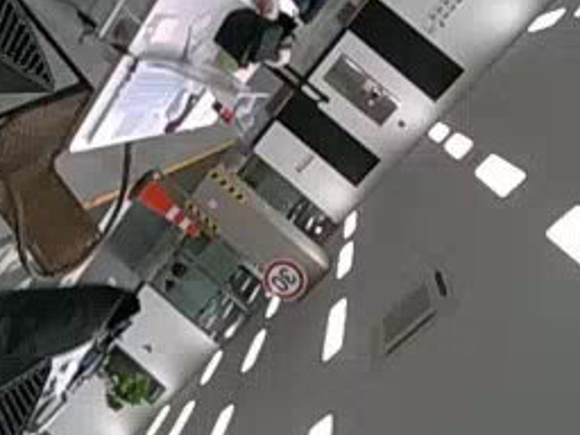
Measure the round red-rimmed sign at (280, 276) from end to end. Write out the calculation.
Real span ~ 46.0 cm
Opposite edges: (265, 269), (304, 288)
Apparent span = sqrt((304 - 265)**2 + (288 - 269)**2) = 43 px
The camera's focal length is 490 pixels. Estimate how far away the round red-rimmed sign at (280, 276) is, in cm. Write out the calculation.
Distance = focal length * real span / apparent span = 490 * 46.0 / 43 = 524.2 cm
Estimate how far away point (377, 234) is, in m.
6.907
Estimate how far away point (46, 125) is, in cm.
157.6
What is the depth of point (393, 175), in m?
8.822
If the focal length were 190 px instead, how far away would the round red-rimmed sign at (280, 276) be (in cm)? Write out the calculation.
Distance = focal length * real span / apparent span = 190 * 46.0 / 43 = 203.3 cm
